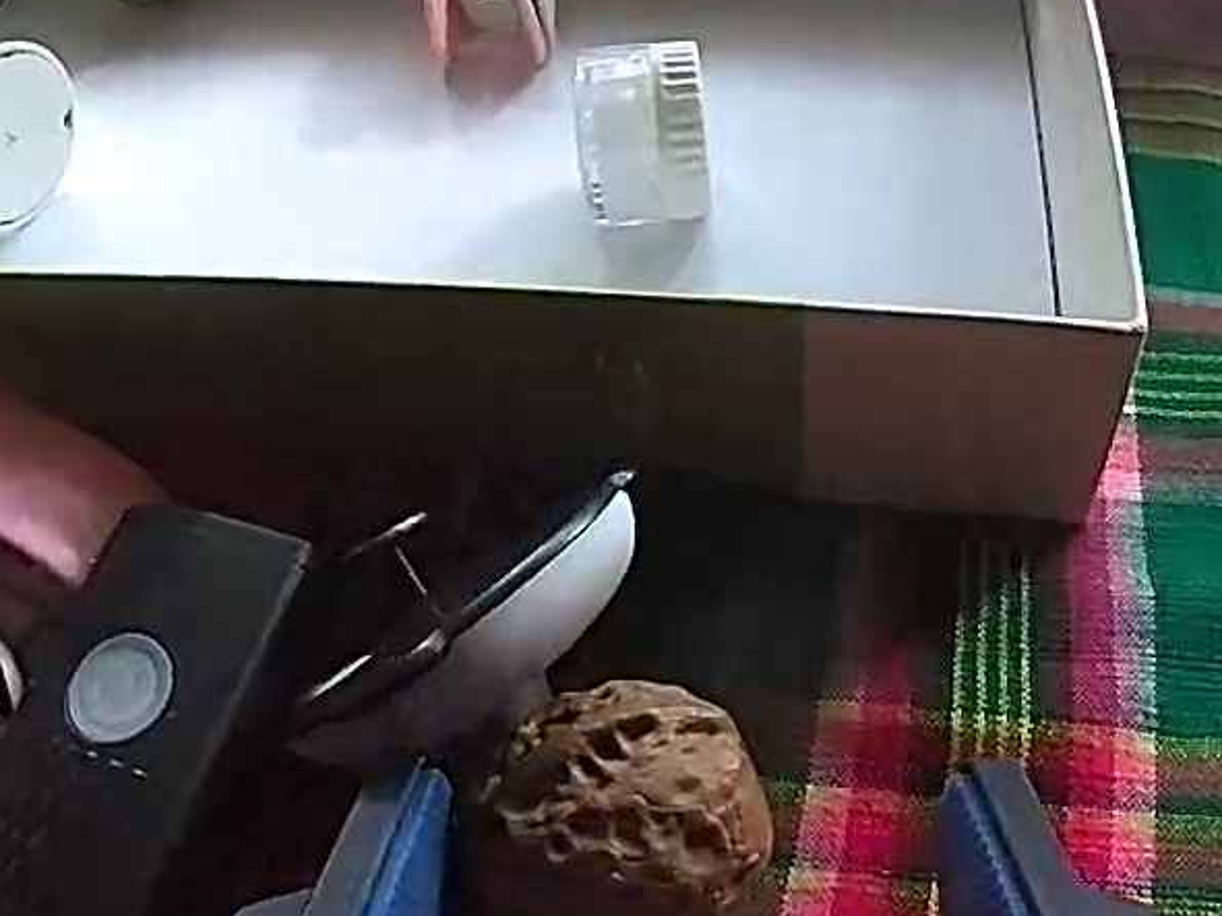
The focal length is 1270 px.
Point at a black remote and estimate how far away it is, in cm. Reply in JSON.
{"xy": [106, 761], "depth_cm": 11.8}
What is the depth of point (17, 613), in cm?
14.5
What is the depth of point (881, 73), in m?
0.22
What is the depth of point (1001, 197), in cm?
19.5
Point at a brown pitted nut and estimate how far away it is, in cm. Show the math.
Location: (627, 813)
Edges: (465, 882), (751, 757)
Apparent span = sqrt((751 - 465)^2 + (882 - 757)^2) = 312 px
Real span ≈ 3.0 cm
Distance = focal length * real span / apparent span = 1270 * 3.0 / 312 = 12.2 cm
